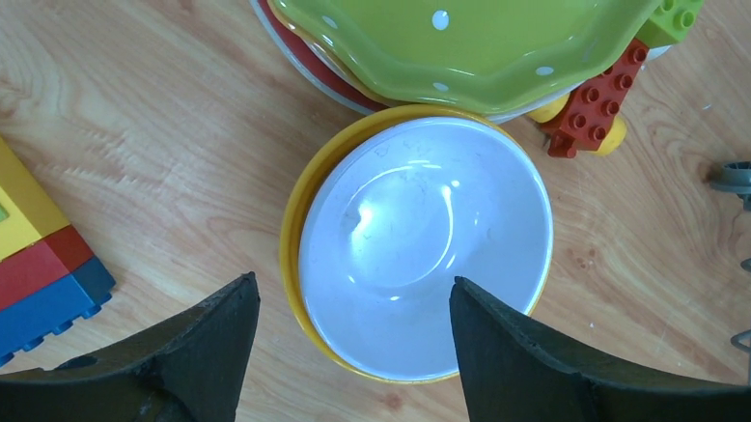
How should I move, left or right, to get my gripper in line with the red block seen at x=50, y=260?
Left.
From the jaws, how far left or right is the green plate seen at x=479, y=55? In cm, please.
Right 5.3 centimetres.
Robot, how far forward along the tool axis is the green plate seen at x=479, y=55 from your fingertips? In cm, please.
About 9.2 centimetres.
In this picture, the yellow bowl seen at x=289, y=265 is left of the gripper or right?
Left.
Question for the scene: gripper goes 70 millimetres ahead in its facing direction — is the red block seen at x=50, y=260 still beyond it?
No.
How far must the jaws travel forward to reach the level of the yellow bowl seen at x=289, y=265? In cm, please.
About 1.6 centimetres.
